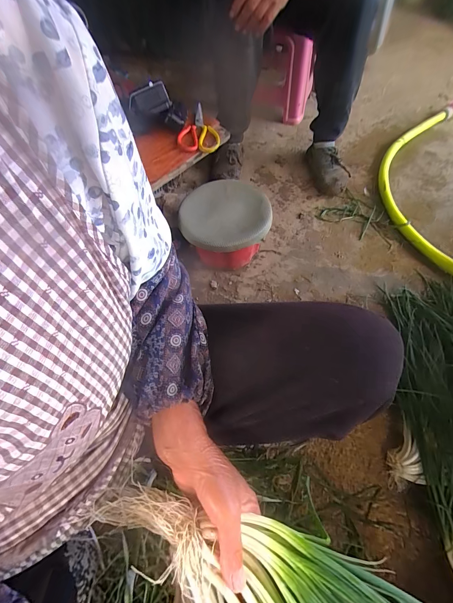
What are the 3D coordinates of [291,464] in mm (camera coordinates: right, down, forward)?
(129, 321, 587)

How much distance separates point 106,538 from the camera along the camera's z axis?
18.88 inches

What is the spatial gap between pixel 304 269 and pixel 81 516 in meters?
0.733

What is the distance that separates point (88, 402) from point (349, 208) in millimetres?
959

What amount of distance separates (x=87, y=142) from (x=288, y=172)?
0.990m

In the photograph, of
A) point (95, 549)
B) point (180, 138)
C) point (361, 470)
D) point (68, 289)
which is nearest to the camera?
point (68, 289)

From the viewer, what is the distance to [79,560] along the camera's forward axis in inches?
17.20

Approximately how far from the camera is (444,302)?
30.54 inches

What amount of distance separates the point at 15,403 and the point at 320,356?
0.225 m

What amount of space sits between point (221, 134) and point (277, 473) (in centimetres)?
78.1

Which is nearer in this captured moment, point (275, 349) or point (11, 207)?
point (11, 207)

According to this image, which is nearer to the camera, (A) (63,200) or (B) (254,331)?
(A) (63,200)

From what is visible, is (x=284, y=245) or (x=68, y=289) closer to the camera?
(x=68, y=289)

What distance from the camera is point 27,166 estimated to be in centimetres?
15.0

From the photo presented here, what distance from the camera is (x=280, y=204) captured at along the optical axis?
3.183 ft

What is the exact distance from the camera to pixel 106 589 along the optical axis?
455 millimetres

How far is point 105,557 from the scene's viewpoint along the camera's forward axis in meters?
0.475

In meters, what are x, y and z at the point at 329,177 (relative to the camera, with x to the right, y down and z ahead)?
(0.330, -0.398, 0.946)

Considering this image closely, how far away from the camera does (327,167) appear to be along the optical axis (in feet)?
3.125

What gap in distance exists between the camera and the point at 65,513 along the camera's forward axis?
0.268 metres

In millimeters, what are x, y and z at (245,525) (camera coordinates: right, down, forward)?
(18, 214, 284)

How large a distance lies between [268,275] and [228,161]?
430 millimetres

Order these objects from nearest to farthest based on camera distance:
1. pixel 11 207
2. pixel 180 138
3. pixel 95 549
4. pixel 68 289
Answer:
1. pixel 11 207
2. pixel 68 289
3. pixel 95 549
4. pixel 180 138
